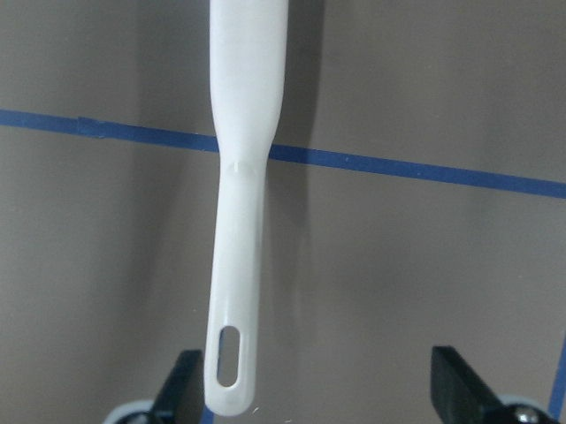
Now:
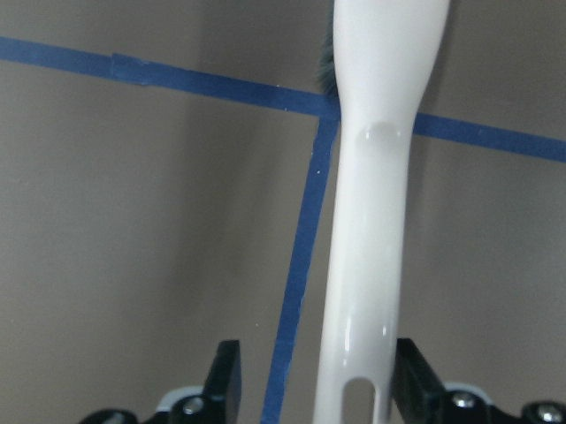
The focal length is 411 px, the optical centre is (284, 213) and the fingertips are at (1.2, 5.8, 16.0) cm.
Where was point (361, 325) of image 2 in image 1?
[230, 291]
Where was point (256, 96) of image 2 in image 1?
[181, 142]
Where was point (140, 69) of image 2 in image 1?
[98, 127]
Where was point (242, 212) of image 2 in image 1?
[175, 226]
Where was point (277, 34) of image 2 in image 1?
[193, 97]
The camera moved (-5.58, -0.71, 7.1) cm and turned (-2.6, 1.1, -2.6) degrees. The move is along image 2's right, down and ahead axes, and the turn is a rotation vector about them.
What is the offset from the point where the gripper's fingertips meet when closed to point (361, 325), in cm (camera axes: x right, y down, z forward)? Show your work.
Match in image 1: (230, 291)
Lens distortion: small
Without the rotation = (230, 291) rotated by (2.6, -1.1, 2.6) degrees = (219, 269)
Shift in x = 219 - 361 = -142 px
Pixels from centre = 219 - 284 = -65 px
Depth = (focal length * move right - pixels from centre * move ahead) / shift = (411 * (-5.58) - (-65) * 7.1) / (-142) = (-2293.38 - (-461.5)) / (-142) = -1831.88 / (-142) = 12.9 cm
Right of the camera = (x - centre x) * depth / focal length = (361 - 284) * 12.9 / 411 = 2.4 cm
Down from the camera = (y - centre y) * depth / focal length = (325 - 213) * 12.9 / 411 = 3.5 cm
From the fingertips = (right, down, depth) - fingertips = (2.4, 3.5, 12.9) - (1.2, 5.8, 16.0) = (1.2, -2.3, -3.1) cm
Would the fingertips close on that exact spot? no
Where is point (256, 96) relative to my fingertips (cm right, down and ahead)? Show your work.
Match in image 1: (181, 142)
Lens distortion: small
Without the rotation = (181, 142) rotated by (2.6, -1.1, 2.6) degrees = (175, 117)
Shift in x = 175 - 256 = -81 px
Pixels from centre = 175 - 284 = -109 px
Depth = (focal length * move right - pixels from centre * move ahead) / shift = (411 * (-5.58) - (-109) * 7.1) / (-81) = (-2293.38 - (-773.9)) / (-81) = -1519.48 / (-81) = 18.8 cm
Right of the camera = (x - centre x) * depth / focal length = (256 - 284) * 18.8 / 411 = -1.3 cm
Down from the camera = (y - centre y) * depth / focal length = (96 - 213) * 18.8 / 411 = -5.4 cm
From the fingertips = (right, down, depth) - fingertips = (-1.3, -5.4, 18.8) - (1.2, 5.8, 16.0) = (-2.5, -11.2, 2.8) cm
Would the fingertips close on that exact spot? no
